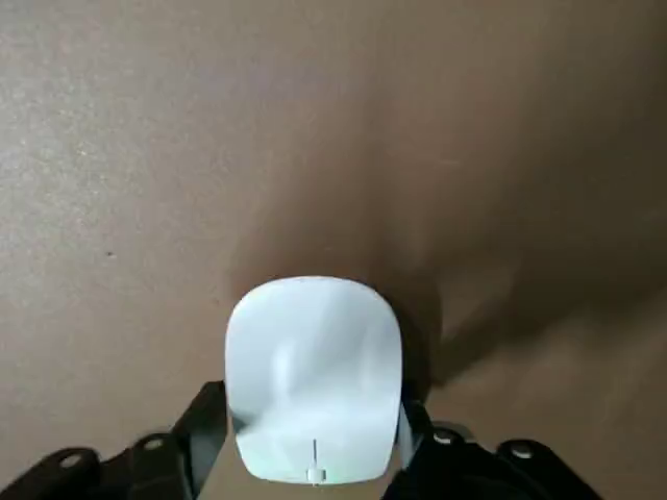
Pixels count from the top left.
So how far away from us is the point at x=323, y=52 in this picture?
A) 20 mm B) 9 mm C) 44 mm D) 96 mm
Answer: D
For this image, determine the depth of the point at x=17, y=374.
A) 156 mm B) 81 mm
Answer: A
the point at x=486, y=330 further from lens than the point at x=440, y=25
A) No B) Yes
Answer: B
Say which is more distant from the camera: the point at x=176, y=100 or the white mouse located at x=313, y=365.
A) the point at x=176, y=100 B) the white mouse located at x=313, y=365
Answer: B
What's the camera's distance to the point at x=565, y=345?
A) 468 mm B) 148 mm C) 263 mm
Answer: B
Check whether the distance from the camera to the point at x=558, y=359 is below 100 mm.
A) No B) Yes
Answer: A
